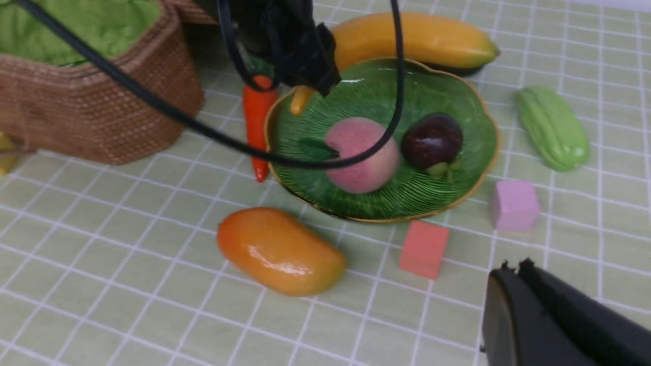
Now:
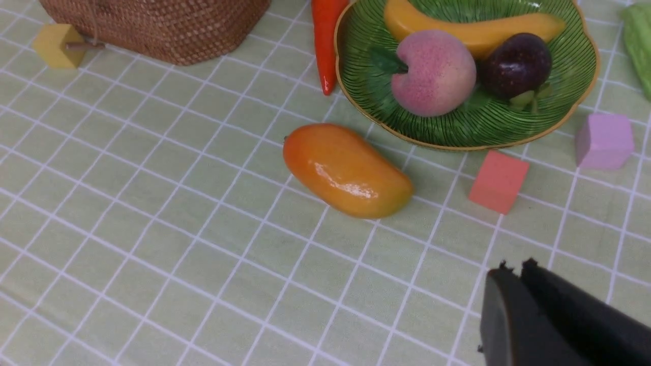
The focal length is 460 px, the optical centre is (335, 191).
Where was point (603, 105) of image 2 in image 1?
[511, 174]
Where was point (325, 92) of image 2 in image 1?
[259, 179]
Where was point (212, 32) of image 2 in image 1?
[146, 132]
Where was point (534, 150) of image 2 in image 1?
[454, 218]
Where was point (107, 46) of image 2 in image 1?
[39, 150]
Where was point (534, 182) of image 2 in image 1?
[458, 247]
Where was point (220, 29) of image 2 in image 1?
[154, 128]
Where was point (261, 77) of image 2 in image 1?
[195, 170]
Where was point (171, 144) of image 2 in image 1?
[103, 241]
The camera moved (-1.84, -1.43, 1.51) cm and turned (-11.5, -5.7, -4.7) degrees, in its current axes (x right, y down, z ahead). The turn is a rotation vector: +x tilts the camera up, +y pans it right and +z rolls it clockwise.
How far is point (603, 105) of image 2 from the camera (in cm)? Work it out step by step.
Same point in image 1: (511, 174)
Lens distortion: small
Without the rotation = (511, 174) rotated by (11.5, 5.7, 4.7) degrees = (576, 94)
Shift in x = 576 − 603 = -27 px
Pixels from centre = 576 − 335 = 241 px
Depth = (focal length × move right − pixels from centre × move ahead) ÷ shift = (460 × (-1.84) − 241 × 1.51) ÷ (-27) = (-846.4 − 363.91) ÷ (-27) = -1210.31 ÷ (-27) = 44.8 cm
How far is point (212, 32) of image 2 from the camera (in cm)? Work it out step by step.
Same point in image 1: (146, 132)
Lens distortion: small
Without the rotation = (146, 132) rotated by (11.5, 5.7, 4.7) degrees = (199, 24)
Shift in x = 199 − 212 = -13 px
Pixels from centre = 199 − 335 = -136 px
Depth = (focal length × move right − pixels from centre × move ahead) ÷ shift = (460 × (-1.84) − (-136) × 1.51) ÷ (-13) = (-846.4 − (-205.36)) ÷ (-13) = -641.04 ÷ (-13) = 49.3 cm
